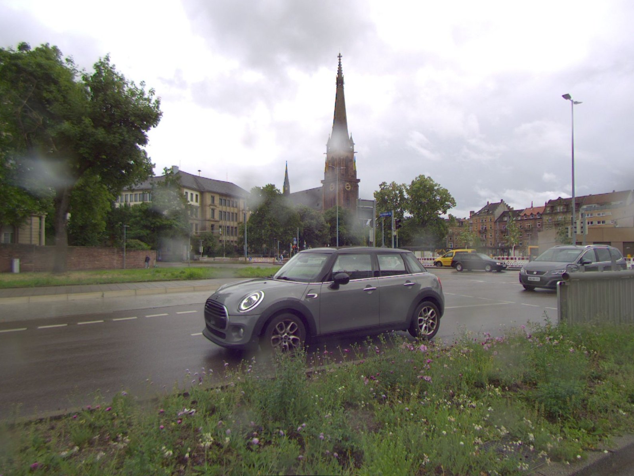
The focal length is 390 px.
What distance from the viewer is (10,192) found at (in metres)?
27.4

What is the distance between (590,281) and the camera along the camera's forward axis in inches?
241

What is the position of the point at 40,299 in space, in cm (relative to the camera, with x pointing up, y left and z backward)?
(-181, 854, -1174)

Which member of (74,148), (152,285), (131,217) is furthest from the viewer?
(131,217)

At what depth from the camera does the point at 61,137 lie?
1781 cm

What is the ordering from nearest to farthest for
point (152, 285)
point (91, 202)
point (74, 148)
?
point (152, 285) < point (74, 148) < point (91, 202)

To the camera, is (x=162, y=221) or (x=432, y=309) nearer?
(x=432, y=309)

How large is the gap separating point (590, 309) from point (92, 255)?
4263 cm

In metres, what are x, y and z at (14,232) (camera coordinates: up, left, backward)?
(0.65, 35.03, -44.04)

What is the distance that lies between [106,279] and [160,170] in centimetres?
5257

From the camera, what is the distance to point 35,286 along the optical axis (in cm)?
1346

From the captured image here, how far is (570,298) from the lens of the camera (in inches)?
235

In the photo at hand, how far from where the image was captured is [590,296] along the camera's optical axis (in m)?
6.18

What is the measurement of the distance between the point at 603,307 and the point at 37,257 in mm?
39895

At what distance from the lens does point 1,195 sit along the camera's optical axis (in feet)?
89.0

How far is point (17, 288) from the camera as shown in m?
12.6

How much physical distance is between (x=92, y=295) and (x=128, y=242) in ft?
123

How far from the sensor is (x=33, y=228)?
151 feet

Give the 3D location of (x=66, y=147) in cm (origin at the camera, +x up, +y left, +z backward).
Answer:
(466, 1341, -2049)

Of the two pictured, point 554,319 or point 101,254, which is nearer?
point 554,319

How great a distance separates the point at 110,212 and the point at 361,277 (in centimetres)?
6040

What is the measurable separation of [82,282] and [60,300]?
259 cm

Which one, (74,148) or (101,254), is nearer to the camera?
(74,148)
